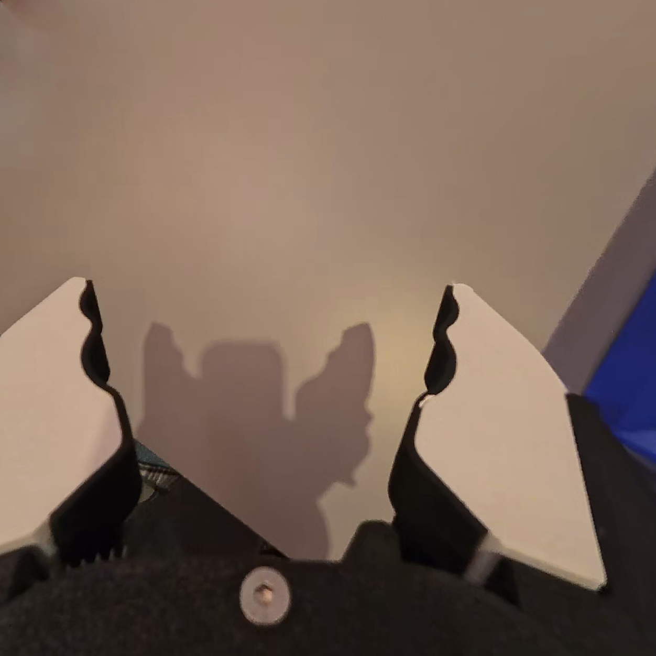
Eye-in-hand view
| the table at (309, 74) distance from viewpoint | 26.5 centimeters |
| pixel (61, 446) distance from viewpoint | 6.6 centimeters |
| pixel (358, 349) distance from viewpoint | 25.1 centimeters |
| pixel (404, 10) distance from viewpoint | 26.8 centimeters |
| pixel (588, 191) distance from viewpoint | 25.9 centimeters |
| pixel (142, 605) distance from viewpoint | 4.7 centimeters |
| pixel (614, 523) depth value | 7.0 centimeters |
